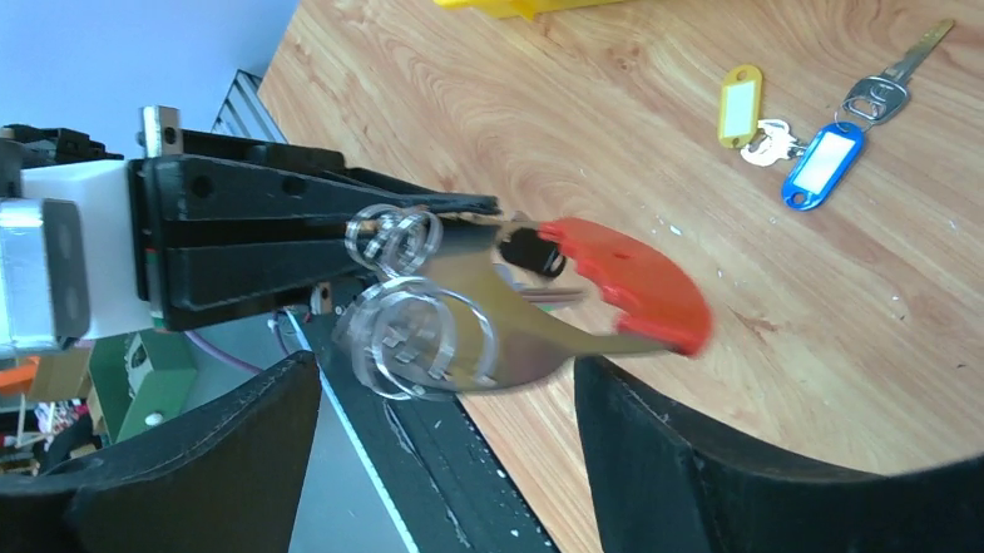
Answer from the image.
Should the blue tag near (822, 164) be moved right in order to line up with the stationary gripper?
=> no
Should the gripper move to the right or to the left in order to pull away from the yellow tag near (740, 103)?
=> left
